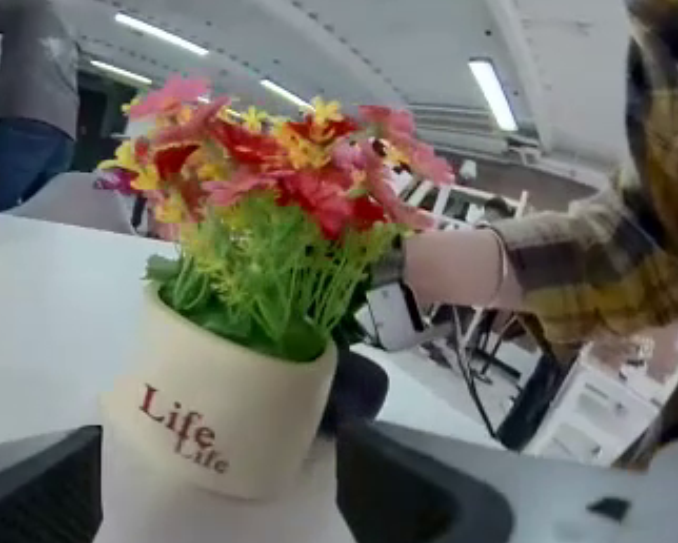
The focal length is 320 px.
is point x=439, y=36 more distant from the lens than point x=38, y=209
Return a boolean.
True

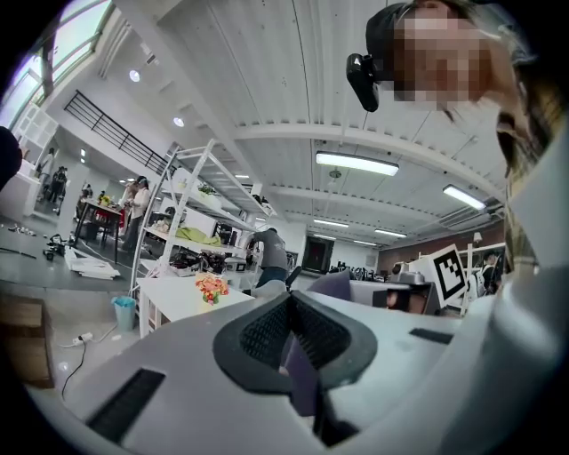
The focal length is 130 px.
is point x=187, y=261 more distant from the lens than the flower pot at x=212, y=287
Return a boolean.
True

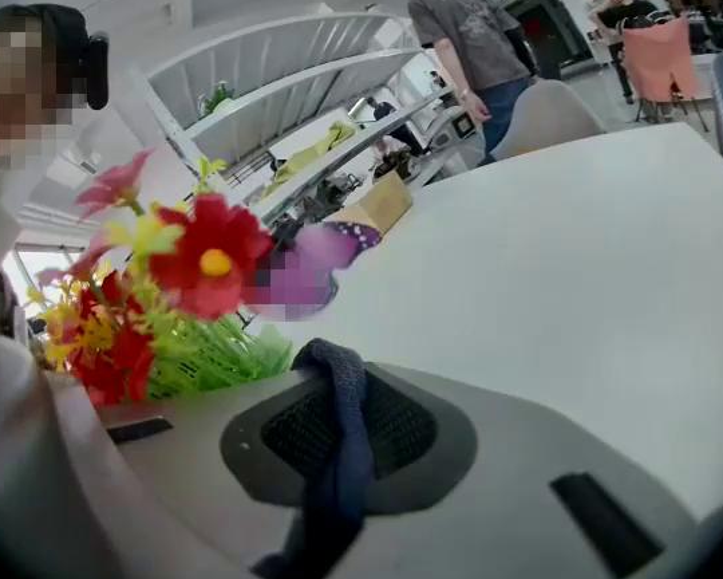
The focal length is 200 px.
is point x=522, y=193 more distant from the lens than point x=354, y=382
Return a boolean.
True

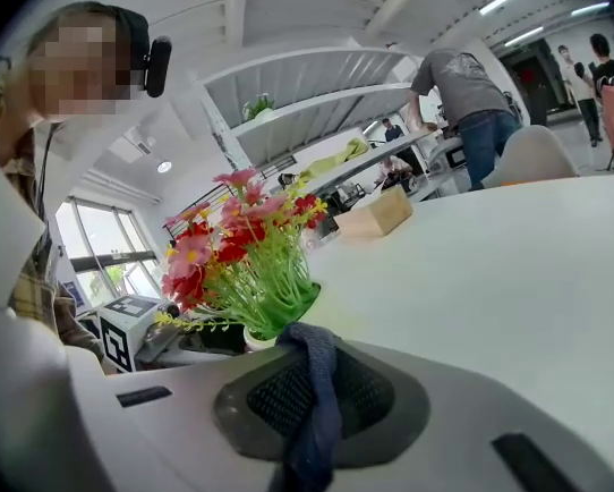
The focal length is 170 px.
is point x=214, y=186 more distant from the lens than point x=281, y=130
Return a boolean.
True

